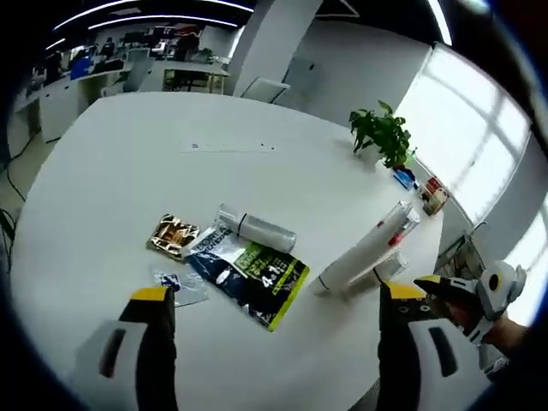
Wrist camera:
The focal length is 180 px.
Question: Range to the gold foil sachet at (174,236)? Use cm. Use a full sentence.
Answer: The gold foil sachet at (174,236) sits 22.3 centimeters from the camera.

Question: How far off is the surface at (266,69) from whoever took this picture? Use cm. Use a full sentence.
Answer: Looking through the camera, the surface at (266,69) is about 219.2 centimeters away.

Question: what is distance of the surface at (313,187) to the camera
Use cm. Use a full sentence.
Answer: Relative to the camera, the surface at (313,187) sits at a depth of 45.4 centimeters.

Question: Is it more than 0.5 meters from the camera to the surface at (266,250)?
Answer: no

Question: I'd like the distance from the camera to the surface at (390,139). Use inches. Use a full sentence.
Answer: In this image, the depth of the surface at (390,139) is roughly 27.4 inches.

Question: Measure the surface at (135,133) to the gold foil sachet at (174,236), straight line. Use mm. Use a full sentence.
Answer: The real-world distance between the surface at (135,133) and the gold foil sachet at (174,236) is approximately 358 millimeters.

